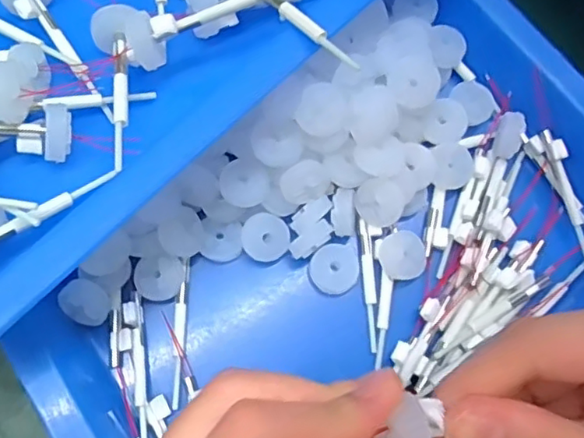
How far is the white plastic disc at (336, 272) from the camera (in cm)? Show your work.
Edges: (334, 242), (334, 296)
Real size ~ 2.3 cm
Size in pixels = 296 - 242 = 54 px
Focal length ~ 590 px
Distance from the camera = focal length * real size / size in pixels = 590 * 2.3 / 54 = 25.1 cm
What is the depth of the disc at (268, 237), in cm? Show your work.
Edges: (265, 212), (265, 263)
Real size ~ 2.2 cm
Size in pixels = 263 - 212 = 51 px
Distance from the camera = focal length * real size / size in pixels = 590 * 2.2 / 51 = 25.5 cm
